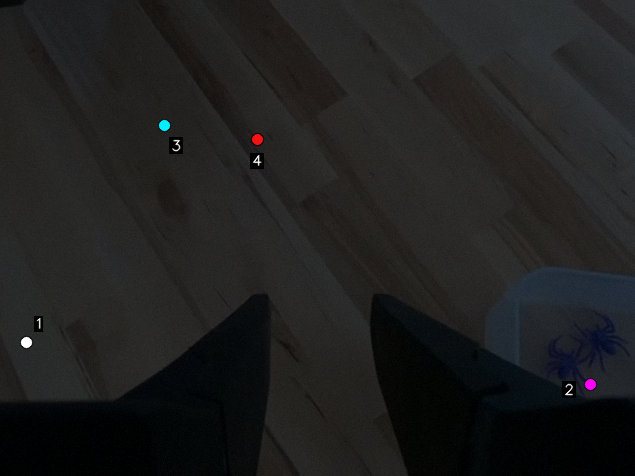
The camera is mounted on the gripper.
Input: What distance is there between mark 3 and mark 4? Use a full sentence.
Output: The distance of mark 3 from mark 4 is about 7.5cm.
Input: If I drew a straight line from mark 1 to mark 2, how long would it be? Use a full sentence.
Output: A straight line from mark 1 to mark 2 would be 37.2cm long.
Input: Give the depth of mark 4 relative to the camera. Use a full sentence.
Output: From the lens, mark 4 is about 31.9cm away.
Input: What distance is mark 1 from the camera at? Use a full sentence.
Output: Mark 1 sits 28.9cm from the camera.
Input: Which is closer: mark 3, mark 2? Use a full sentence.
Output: Looking at mark 3 and mark 2, what sits nearer the lens is mark 2.
